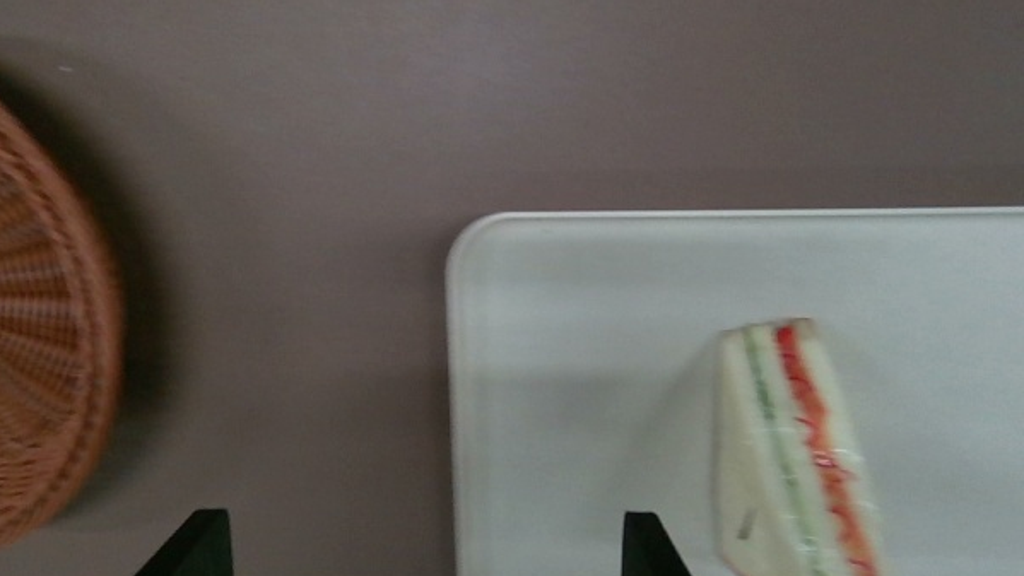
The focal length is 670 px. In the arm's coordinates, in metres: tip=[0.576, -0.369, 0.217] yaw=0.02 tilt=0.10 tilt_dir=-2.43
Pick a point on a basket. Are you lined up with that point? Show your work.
Basket: pixel (26, 313)
Where the gripper would land: (485, 314)
Error right in the image ≈ -0.260 m
Error up in the image ≈ 0.002 m
Image right, in the arm's axes = (cos(yaw), sin(yaw)) = (cos(0.02), sin(0.02)) = (1.000, 0.020)
Image up, in the arm's axes = (-sin(yaw), cos(yaw)) = (-0.020, 1.000)
Move = error right × image right + error up × image up = -0.260 × (1.000, 0.020) + 0.002 × (-0.020, 1.000) = (-0.260, -0.003) m
Goal = tip + move = (0.576, -0.369) + (-0.260, -0.003) = (0.316, -0.372) m
Distance to move = √((-0.260)² + (-0.003)²) = 0.260 m
Lined up (within 0.02 m)? 0.260 ≥ 0.02, so no
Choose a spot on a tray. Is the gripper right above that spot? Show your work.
Tray: pixel (585, 315)
Where the gripper would land: (485, 314)
Error right in the image ≈ 0.055 m
Error up in the image ≈ 0.000 m
Image right, in the arm's axes = (cos(yaw), sin(yaw)) = (cos(0.02), sin(0.02)) = (1.000, 0.020)
Image up, in the arm's axes = (-sin(yaw), cos(yaw)) = (-0.020, 1.000)
Move = error right × image right + error up × image up = 0.055 × (1.000, 0.020) + 0.000 × (-0.020, 1.000) = (0.055, 0.001) m
Goal = tip + move = (0.576, -0.369) + (0.055, 0.001) = (0.631, -0.368) m
Distance to move = √(0.055² + 0.001²) = 0.055 m
Lined up (within 0.02 m)? 0.055 ≥ 0.02, so no
